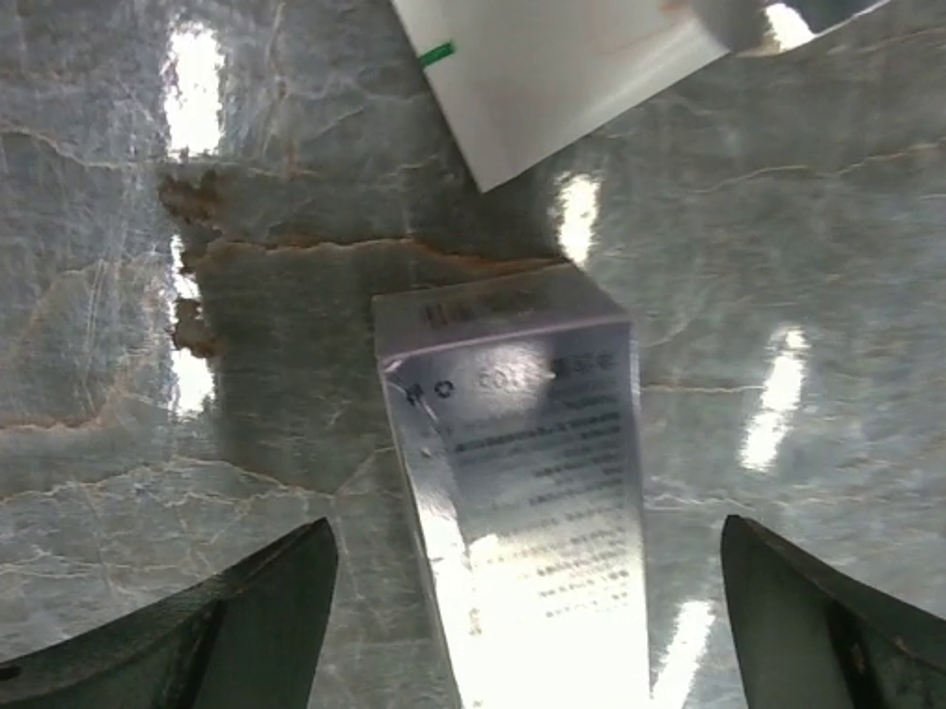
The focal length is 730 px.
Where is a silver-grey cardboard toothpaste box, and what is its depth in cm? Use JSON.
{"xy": [506, 372], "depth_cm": 12.1}
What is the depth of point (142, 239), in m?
0.13
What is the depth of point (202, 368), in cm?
14.7
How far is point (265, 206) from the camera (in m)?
0.14
